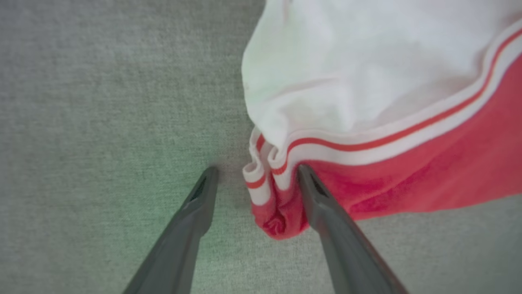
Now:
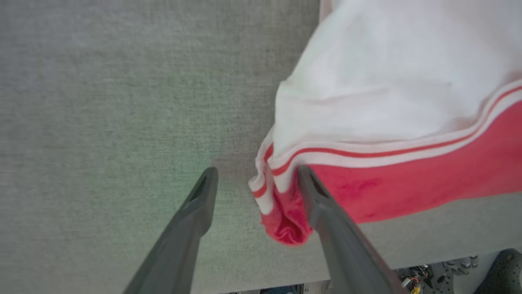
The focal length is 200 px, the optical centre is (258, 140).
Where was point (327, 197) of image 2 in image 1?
on the gripper
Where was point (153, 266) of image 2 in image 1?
on the gripper
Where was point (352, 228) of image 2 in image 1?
on the gripper
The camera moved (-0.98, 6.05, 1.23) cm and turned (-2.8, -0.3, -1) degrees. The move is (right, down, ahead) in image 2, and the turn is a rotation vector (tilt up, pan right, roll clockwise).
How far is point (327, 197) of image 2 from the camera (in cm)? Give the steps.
Same point in image 1: it moves with the camera, so can't triangulate
Estimated depth ≈ 8.0 cm
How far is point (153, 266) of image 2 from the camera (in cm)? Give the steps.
Same point in image 1: it moves with the camera, so can't triangulate
Estimated depth ≈ 5.5 cm
